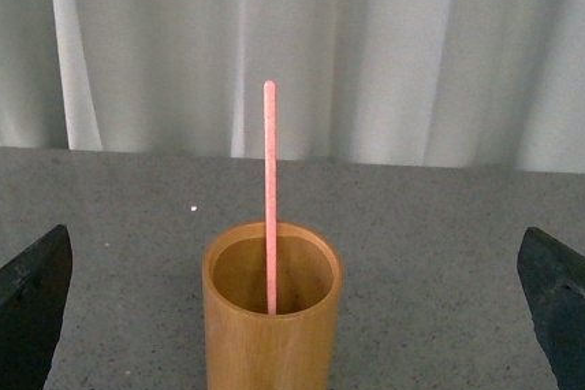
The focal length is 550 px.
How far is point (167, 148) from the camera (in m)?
0.68
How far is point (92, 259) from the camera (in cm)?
50.6
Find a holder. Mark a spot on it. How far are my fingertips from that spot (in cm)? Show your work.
Where the fingertips would meet: at (283, 241), depth ≈ 10.0 cm
Holder: at (269, 360), depth ≈ 29.9 cm
Ahead = object depth − fingertip depth = 29.9 − 10.0 = 19.9 cm
Right of the fingertips ≈ 0.8 cm
Down from the fingertips ≈ 11.0 cm
Straight-line distance = √(ahead² + right² + down²) = √(19.9² + 0.8² + 11.0²) = 22.8 cm
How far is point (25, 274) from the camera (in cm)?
8.3
